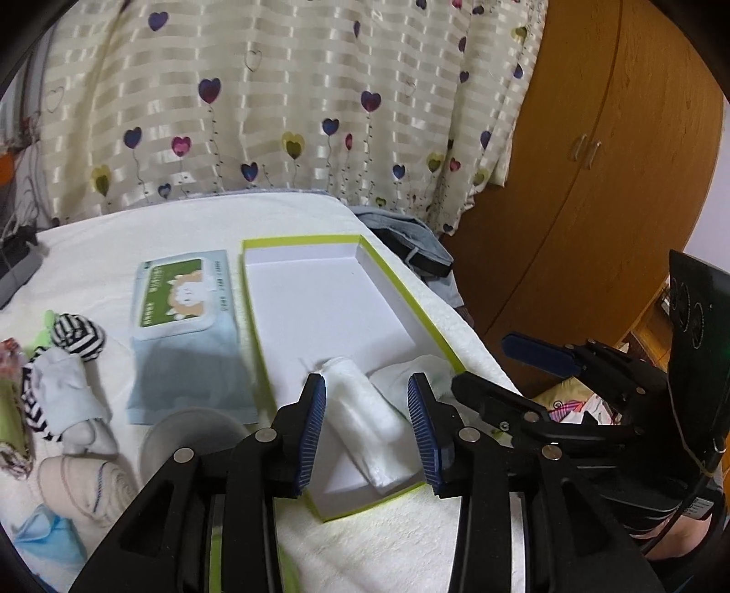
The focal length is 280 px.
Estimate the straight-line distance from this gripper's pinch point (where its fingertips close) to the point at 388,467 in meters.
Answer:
0.082

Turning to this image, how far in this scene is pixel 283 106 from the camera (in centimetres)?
51.5

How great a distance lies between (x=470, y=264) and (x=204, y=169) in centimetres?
96.1

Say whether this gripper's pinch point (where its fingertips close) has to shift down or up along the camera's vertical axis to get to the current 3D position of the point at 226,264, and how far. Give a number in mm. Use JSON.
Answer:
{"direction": "up", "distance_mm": 74}

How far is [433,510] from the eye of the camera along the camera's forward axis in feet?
0.536

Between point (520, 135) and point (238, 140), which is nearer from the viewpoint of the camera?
point (238, 140)

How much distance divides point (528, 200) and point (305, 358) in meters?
0.898

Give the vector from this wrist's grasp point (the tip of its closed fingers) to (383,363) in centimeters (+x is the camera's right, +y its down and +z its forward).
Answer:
(1.8, 1.6, 12.5)

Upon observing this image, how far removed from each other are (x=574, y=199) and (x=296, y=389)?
0.905 metres

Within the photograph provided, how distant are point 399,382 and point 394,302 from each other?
0.124m

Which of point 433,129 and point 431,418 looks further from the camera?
point 433,129

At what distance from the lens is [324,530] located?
14.0 cm

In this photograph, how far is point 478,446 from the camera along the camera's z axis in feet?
0.236

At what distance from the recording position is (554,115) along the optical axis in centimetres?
58.0

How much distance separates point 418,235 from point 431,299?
1.571 feet

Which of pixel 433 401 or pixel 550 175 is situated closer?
pixel 433 401

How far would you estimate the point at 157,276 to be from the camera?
180mm

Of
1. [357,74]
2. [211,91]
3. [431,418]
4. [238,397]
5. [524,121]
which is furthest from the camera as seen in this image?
[524,121]

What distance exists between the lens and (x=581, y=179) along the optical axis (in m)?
0.593

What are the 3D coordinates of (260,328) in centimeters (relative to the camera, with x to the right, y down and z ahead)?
(-9.6, 1.8, 24.8)

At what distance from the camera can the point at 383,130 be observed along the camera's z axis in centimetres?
69.9

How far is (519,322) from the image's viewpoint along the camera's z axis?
913mm

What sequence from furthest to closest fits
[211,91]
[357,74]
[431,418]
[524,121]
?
1. [524,121]
2. [357,74]
3. [211,91]
4. [431,418]

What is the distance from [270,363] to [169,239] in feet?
0.841

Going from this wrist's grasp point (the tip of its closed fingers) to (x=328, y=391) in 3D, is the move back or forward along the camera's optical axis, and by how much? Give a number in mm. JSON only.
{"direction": "forward", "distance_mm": 68}

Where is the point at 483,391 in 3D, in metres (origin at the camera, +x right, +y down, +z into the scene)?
(0.060, 0.042, 0.129)

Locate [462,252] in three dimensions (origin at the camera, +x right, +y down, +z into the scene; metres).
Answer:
(0.391, -0.224, 1.059)
